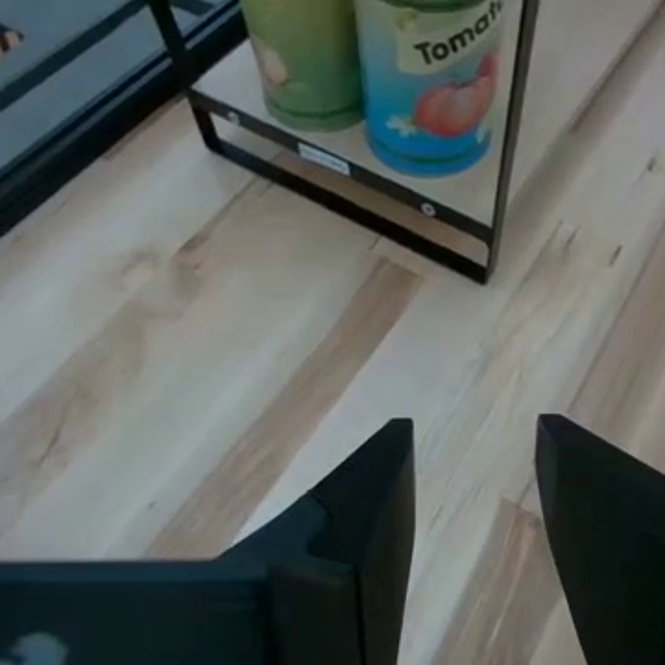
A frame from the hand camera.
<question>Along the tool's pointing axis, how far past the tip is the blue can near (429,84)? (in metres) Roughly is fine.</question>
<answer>0.19 meters</answer>
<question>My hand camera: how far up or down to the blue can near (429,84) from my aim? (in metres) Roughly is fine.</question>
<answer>Up 0.07 meters</answer>
